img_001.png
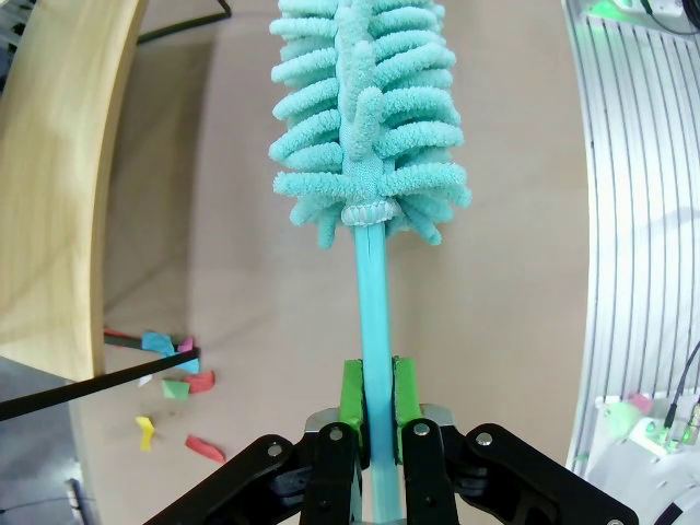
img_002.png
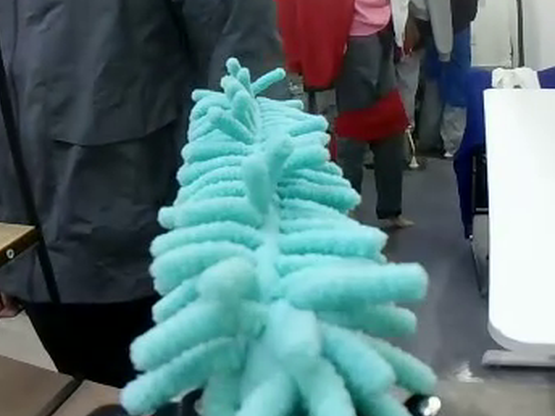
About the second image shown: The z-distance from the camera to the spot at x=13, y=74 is 0.613 m.
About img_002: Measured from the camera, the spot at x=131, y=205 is 0.647 m away.
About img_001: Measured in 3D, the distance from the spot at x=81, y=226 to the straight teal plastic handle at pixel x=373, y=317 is 0.239 m.
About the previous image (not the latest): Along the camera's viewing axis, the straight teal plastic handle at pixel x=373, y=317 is 0.122 m out.
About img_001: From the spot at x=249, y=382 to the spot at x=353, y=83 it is 0.342 m.
